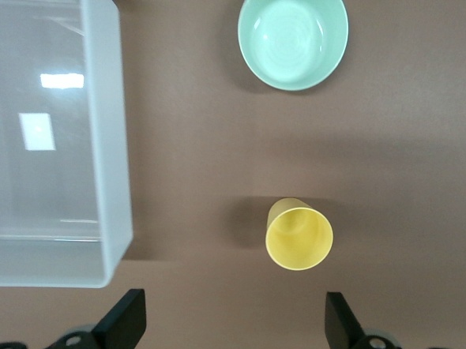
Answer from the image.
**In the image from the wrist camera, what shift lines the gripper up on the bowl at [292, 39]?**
right: 5.5 centimetres, up: 22.9 centimetres

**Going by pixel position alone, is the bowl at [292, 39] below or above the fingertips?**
above

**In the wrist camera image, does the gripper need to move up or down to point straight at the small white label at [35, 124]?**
up

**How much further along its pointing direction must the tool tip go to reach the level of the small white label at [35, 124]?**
23.0 centimetres

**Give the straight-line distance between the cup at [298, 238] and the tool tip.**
25.4 centimetres

